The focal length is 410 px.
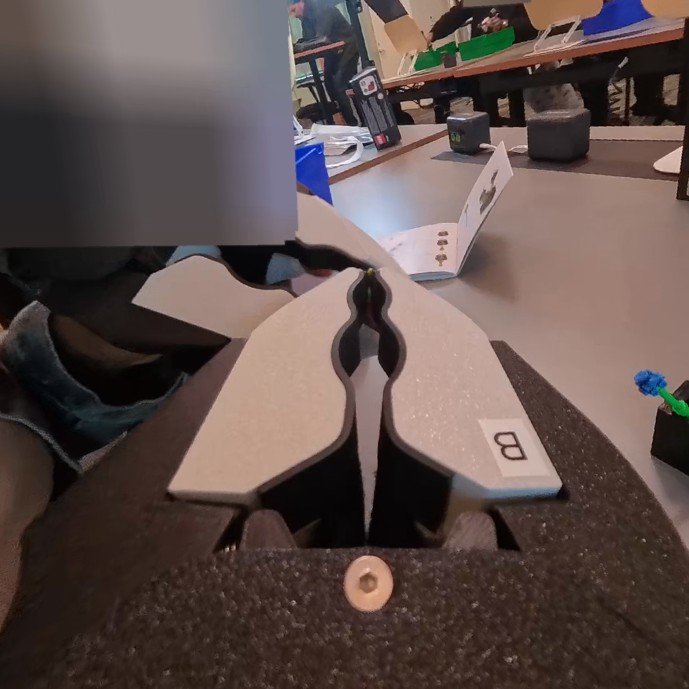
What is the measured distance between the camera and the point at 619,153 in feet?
1.598

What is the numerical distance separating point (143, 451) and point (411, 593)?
0.049 m

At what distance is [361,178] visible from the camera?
28.99 inches

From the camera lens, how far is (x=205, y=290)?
5.96 inches

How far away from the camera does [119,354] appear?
0.714 feet

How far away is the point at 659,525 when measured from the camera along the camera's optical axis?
2.37 inches

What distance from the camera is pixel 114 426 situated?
0.899 ft

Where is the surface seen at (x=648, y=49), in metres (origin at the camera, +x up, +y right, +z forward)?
(1.082, 1.109, 1.292)

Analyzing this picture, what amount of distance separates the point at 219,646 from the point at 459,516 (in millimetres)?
38

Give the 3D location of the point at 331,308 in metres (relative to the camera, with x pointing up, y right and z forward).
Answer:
(0.010, -0.003, 0.106)

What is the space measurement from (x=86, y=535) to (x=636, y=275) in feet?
1.170

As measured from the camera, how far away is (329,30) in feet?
12.075

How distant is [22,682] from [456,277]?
36.1 centimetres

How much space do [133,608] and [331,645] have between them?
0.077ft

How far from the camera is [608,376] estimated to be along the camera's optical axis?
233mm

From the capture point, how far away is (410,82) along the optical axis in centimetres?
226.7

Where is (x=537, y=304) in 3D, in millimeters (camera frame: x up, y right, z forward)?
(34, 151, 304)
